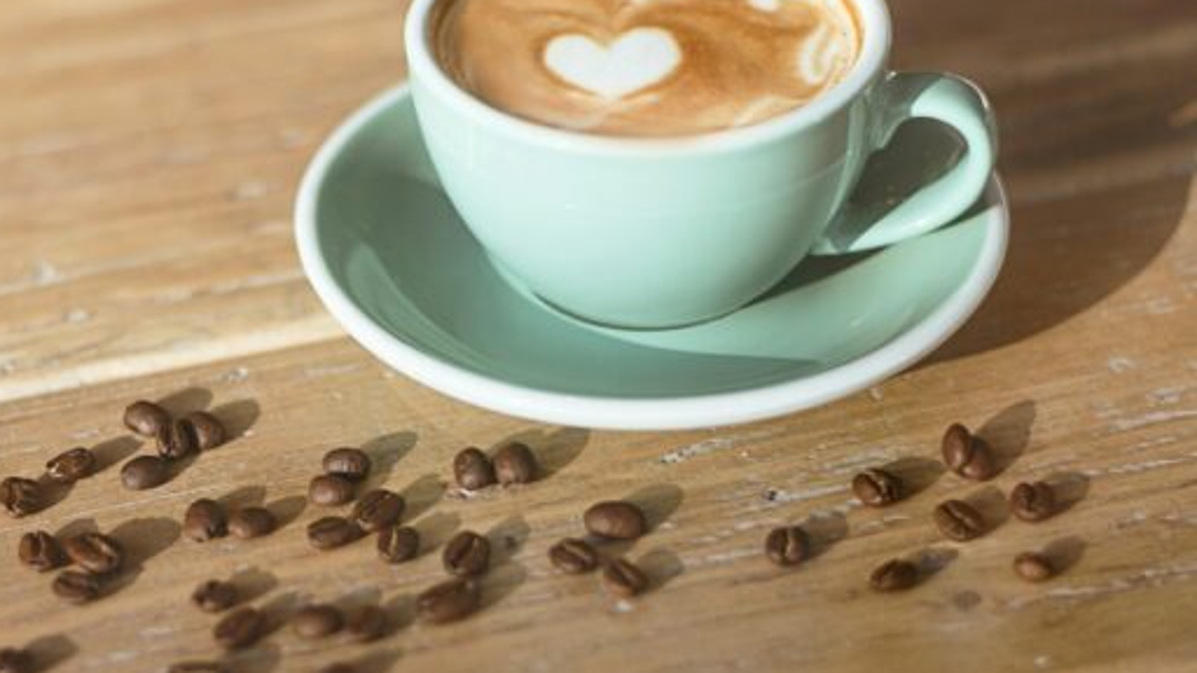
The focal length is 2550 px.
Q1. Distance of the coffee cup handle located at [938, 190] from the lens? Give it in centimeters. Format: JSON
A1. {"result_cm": 52}

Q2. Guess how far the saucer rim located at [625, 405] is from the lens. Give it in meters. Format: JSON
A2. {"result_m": 0.47}

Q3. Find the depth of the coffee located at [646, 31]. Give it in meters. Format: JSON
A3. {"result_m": 0.53}

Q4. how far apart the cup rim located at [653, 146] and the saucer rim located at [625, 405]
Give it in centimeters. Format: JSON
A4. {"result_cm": 5}

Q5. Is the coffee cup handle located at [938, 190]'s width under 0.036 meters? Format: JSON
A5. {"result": true}

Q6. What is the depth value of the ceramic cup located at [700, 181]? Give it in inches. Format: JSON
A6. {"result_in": 19}

